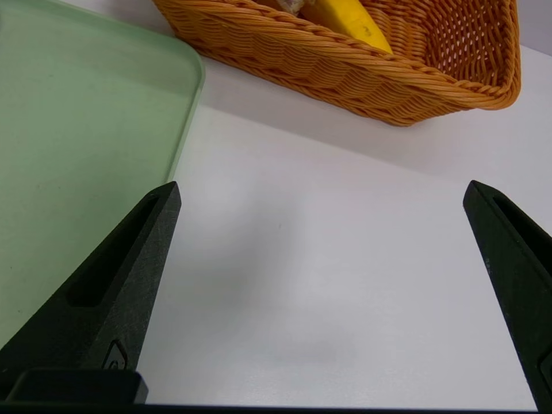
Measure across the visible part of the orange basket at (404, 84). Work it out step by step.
Actual size ≈ 22.6 cm
Edges: (225, 62), (520, 62)
Size in pixels = 520 - 225 = 295 px
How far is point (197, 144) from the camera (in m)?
0.279
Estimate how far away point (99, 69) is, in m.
0.279
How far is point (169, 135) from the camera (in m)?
0.274
